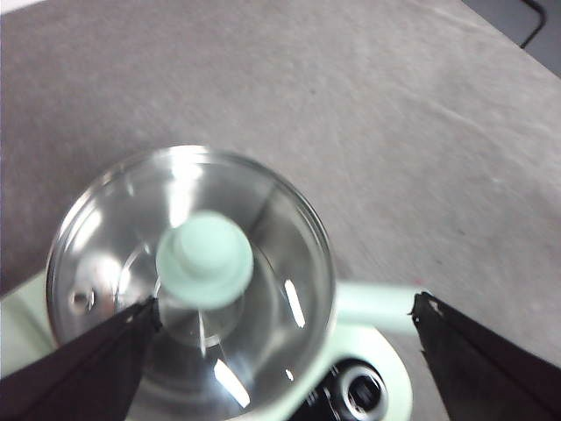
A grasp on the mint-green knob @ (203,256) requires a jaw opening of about 5 cm.
